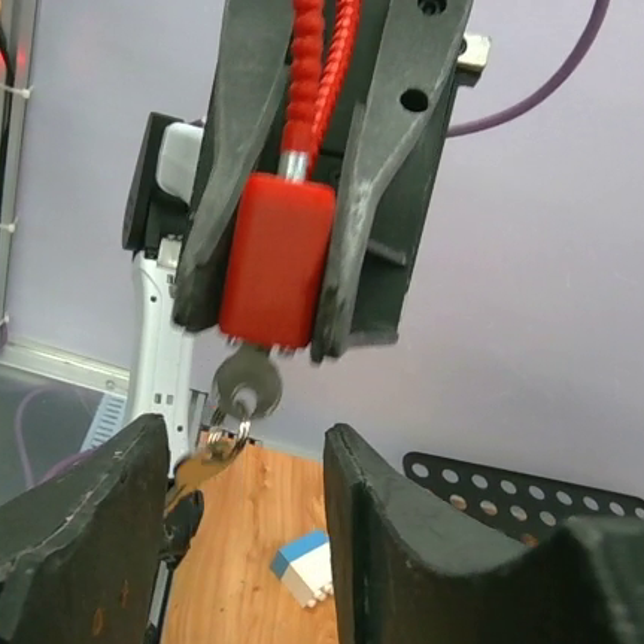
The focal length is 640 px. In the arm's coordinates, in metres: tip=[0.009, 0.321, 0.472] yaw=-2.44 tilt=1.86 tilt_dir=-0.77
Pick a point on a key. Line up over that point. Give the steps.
Key: pixel (245, 383)
Where the gripper would land: (243, 431)
Error right in the image ≈ -0.006 m
Error up in the image ≈ -0.008 m, after correcting for the viewing angle (in raw pixels, the point is above the landing spot)
Image right, in the arm's axes = (cos(yaw), sin(yaw)) = (cos(-2.44), sin(-2.44)) = (-0.764, -0.645)
Image up, in the arm's axes = (-sin(yaw), cos(yaw)) = (0.645, -0.764)
Move = error right × image right + error up × image up = -0.006 × (-0.764, -0.645) + (-0.008) × (0.645, -0.764) = (-0.001, 0.010) m
Target = tip + move = (0.009, 0.321) + (-0.001, 0.010) = (0.008, 0.331) m
Length of the move = √((-0.001)² + 0.010²) = 0.010 m
Already lined up (within 0.02 m)? 0.010 < 0.02, so yes
